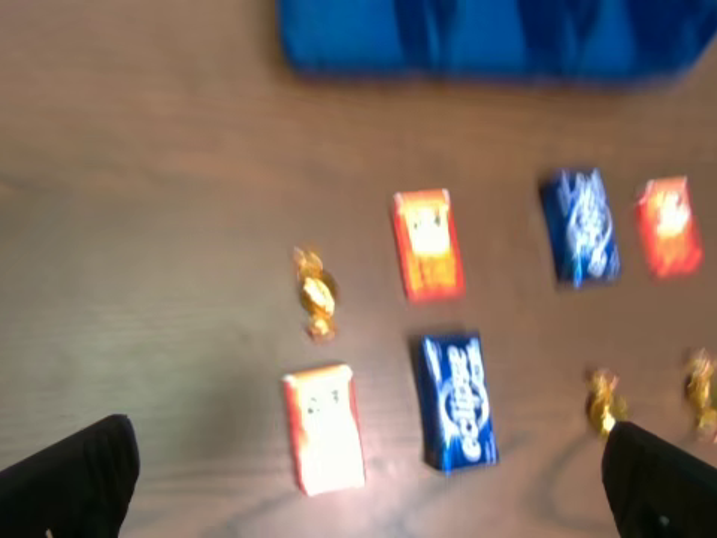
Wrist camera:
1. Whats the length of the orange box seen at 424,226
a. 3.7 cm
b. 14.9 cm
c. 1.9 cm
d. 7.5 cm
d. 7.5 cm
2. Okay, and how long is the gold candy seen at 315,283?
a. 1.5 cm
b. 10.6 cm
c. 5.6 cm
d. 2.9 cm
c. 5.6 cm
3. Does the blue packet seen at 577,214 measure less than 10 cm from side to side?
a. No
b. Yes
b. Yes
